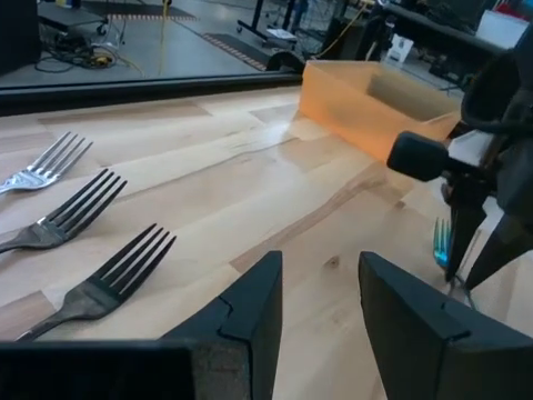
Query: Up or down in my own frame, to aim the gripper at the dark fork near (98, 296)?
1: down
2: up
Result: 1
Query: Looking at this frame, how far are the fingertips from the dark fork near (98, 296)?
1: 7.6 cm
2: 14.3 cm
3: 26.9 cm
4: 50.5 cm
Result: 2
